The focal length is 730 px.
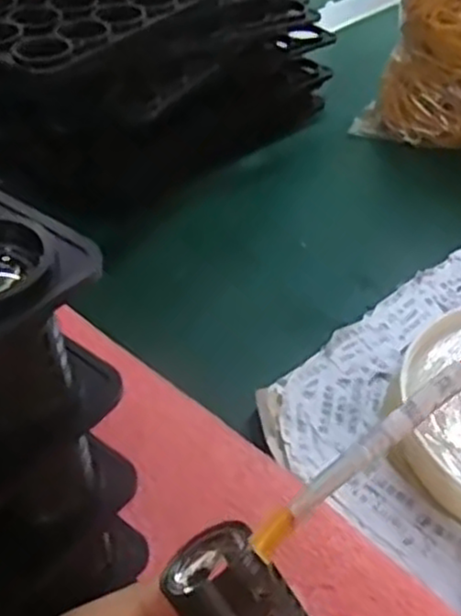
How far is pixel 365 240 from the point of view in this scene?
1.288ft

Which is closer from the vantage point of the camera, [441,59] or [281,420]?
[281,420]

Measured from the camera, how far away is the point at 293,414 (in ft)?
0.961

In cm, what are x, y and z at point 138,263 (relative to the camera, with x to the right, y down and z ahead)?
(-4.7, -2.2, 37.3)

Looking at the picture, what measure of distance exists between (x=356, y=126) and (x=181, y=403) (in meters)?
0.267

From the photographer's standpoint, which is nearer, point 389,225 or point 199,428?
point 199,428

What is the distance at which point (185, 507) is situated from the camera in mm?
254

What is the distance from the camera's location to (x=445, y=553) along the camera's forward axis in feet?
0.813

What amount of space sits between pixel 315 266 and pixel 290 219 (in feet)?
0.139

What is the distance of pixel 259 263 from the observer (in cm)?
37.7

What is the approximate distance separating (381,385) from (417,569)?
85mm

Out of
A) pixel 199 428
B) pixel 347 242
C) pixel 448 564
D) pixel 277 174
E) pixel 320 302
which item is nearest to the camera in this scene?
pixel 448 564

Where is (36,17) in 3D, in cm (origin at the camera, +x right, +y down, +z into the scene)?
(-9.7, -14.5, 37.0)

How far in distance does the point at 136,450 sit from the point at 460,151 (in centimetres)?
29.3

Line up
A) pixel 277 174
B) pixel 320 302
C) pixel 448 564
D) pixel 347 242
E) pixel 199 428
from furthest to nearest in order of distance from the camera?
pixel 277 174 > pixel 347 242 > pixel 320 302 > pixel 199 428 > pixel 448 564

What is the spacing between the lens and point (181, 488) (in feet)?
0.851

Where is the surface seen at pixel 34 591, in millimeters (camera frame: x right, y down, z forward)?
(-46, 67, 172)

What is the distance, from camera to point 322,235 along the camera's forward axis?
394 mm

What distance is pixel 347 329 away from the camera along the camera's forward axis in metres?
0.332

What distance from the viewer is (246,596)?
0.511 ft

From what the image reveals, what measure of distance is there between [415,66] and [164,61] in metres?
0.166

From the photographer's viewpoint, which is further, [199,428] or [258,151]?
[258,151]

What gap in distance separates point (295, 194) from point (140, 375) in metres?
0.175
